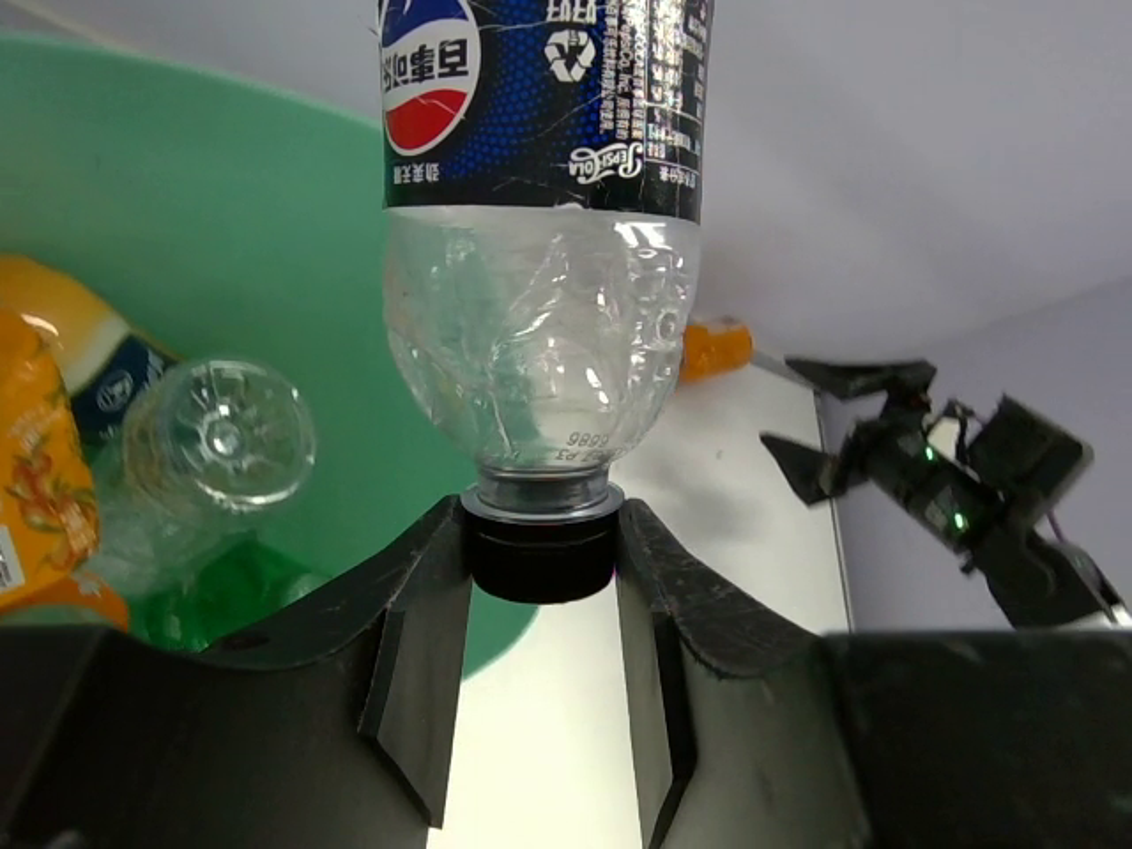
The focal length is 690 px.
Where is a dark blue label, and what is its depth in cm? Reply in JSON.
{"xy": [520, 101], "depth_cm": 9.7}
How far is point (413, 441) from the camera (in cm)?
33.2
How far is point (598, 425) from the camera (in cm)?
11.7
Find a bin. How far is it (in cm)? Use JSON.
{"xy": [209, 202], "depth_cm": 26.2}
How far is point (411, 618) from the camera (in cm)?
9.2
